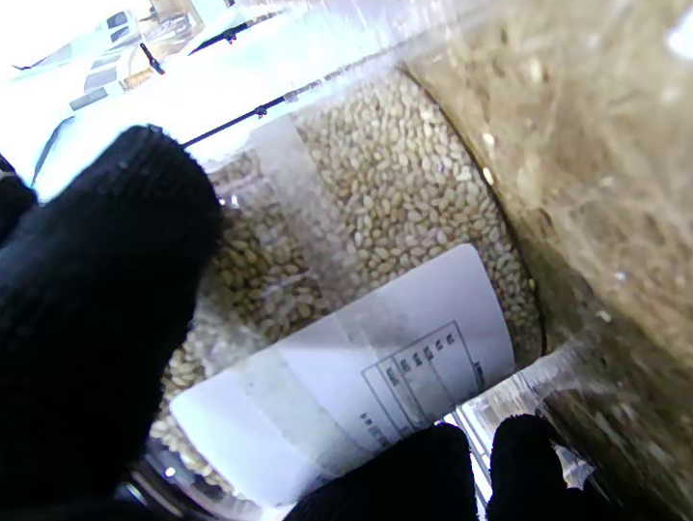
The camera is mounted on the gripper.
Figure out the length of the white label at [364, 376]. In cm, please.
roughly 6 centimeters

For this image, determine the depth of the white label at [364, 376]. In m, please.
roughly 0.10 meters

